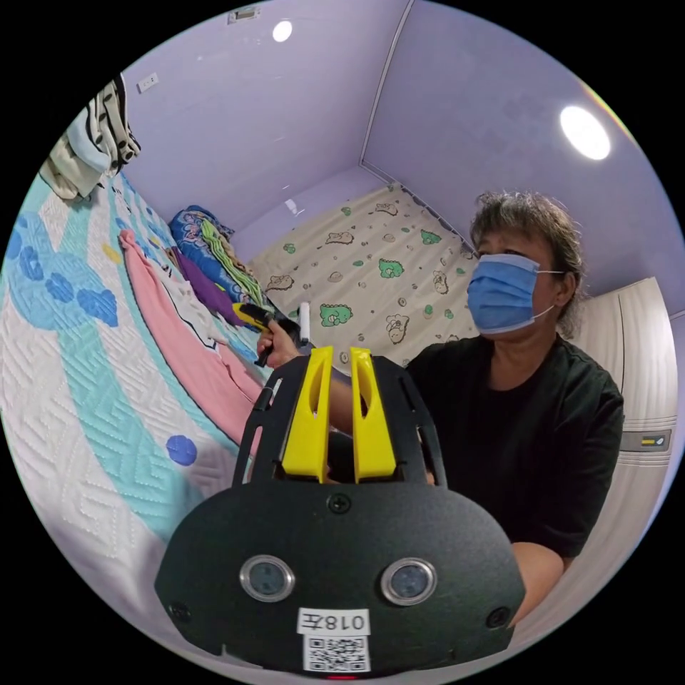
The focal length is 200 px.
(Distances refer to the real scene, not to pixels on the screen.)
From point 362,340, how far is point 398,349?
38.5 centimetres

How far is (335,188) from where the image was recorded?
2203 mm

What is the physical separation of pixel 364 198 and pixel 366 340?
1842 millimetres

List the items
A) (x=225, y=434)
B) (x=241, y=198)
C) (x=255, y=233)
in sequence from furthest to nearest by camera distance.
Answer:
1. (x=255, y=233)
2. (x=241, y=198)
3. (x=225, y=434)

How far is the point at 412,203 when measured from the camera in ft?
7.395

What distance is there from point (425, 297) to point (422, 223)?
109.7cm

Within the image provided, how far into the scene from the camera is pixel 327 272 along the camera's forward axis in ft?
6.334

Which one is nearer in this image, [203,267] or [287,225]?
[203,267]

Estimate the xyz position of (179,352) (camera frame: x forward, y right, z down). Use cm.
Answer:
(32.7, -33.8, 0.7)

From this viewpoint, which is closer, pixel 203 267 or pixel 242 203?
pixel 203 267

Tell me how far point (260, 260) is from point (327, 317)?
0.947 meters

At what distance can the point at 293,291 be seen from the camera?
1851 mm

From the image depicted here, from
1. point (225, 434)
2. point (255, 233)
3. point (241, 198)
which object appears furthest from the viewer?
point (255, 233)

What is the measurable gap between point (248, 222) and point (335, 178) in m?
1.399

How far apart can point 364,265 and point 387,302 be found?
1.496ft

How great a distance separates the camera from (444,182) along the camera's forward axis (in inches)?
73.20

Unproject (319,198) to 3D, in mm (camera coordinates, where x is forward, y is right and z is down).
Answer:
(2147, -332, -1933)

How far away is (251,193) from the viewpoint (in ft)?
5.350

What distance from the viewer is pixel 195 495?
0.420 feet

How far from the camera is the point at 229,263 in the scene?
1.313 m

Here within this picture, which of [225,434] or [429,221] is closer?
[225,434]

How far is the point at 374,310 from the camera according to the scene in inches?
77.57

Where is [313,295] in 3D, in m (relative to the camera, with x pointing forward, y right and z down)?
(1.864, -0.302, -0.503)
